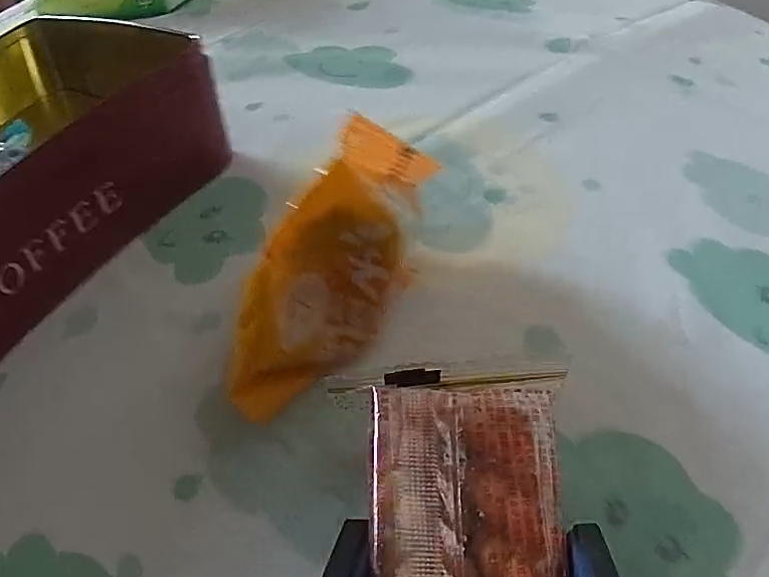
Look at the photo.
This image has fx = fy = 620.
Along whichever side is longest, how long is the orange packet @ 317,294? [centimetres] Return JSON. Answer: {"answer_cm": 7.7}
What's the distance to the orange packet @ 317,294 from the camera position? [centimetres] Return JSON. Answer: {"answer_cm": 13.8}
